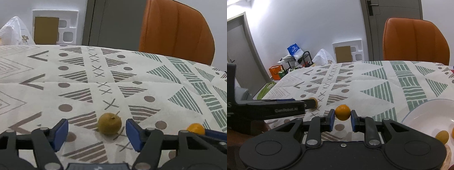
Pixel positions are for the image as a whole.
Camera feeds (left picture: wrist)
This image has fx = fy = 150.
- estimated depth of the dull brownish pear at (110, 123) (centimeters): 17
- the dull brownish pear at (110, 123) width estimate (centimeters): 3
